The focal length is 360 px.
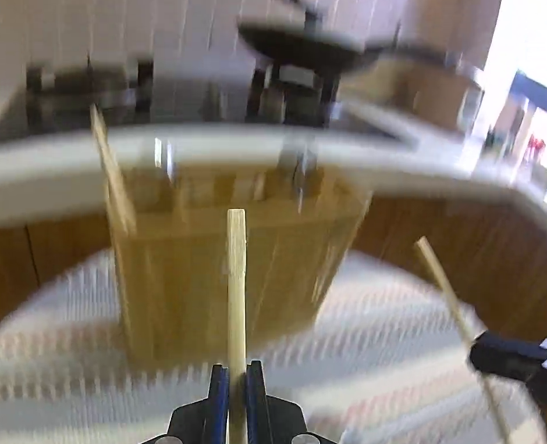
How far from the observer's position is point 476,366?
0.169 m

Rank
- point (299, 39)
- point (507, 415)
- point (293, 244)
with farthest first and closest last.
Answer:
point (299, 39) > point (507, 415) > point (293, 244)

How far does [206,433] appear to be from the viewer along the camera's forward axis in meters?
0.077

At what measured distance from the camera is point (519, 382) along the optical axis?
5.76 inches

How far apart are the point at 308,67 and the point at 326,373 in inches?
22.32

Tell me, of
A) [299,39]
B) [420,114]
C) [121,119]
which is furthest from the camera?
[420,114]

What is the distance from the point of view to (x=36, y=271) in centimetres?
34.3

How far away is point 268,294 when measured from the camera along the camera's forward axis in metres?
0.273

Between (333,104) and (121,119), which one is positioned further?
(333,104)

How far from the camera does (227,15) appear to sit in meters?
0.841

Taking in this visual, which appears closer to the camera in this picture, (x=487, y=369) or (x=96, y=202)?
(x=487, y=369)

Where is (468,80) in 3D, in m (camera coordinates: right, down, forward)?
(0.631, -0.484, 0.978)

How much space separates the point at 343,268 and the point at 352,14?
947 millimetres

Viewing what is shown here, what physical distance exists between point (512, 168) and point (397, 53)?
0.775 metres

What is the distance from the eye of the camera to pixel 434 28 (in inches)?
46.34

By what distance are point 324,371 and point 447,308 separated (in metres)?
0.218

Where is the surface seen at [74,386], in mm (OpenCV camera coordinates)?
(-158, 126, 231)

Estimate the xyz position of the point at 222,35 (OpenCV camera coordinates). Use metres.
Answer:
(-0.121, -0.510, 0.867)

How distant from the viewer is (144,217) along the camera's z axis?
254 mm

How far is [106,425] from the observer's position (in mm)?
212

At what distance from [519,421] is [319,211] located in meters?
0.340

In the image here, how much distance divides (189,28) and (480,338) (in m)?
0.916
